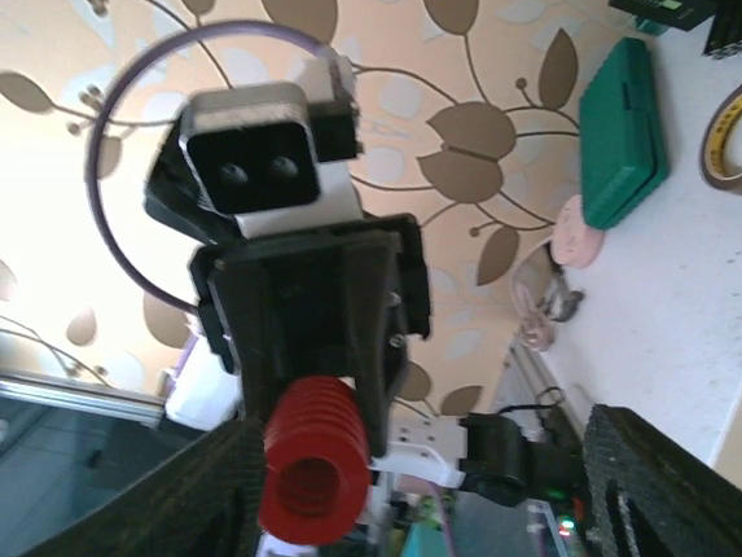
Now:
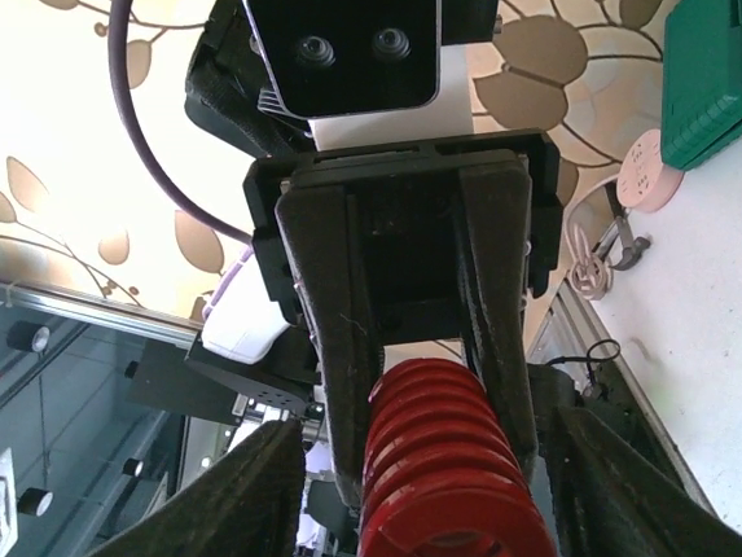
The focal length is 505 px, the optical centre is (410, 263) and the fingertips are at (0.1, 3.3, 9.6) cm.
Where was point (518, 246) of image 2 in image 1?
[380, 297]
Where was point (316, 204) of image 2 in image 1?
[239, 275]
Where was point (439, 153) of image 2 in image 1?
[332, 234]
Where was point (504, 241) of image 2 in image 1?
[371, 294]
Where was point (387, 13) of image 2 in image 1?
[278, 148]
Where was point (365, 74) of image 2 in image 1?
[268, 186]
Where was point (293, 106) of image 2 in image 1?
[220, 209]
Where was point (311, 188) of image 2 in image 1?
[235, 264]
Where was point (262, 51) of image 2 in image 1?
[197, 176]
